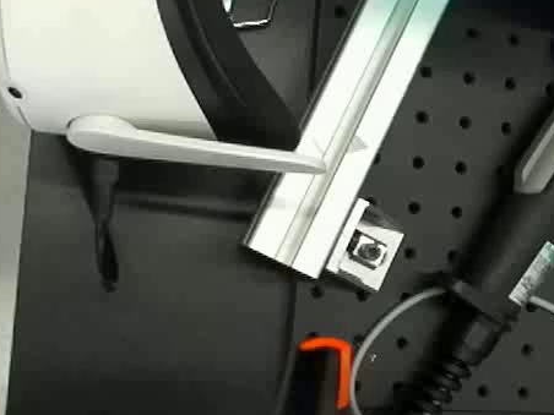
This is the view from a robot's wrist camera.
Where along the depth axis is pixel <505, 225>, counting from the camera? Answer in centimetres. 47.0
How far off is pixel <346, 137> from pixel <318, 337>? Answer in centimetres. 11.1
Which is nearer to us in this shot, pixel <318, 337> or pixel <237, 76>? pixel <237, 76>
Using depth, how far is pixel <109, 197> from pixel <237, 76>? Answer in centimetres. 9.4
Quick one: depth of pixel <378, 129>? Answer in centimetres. 46.2
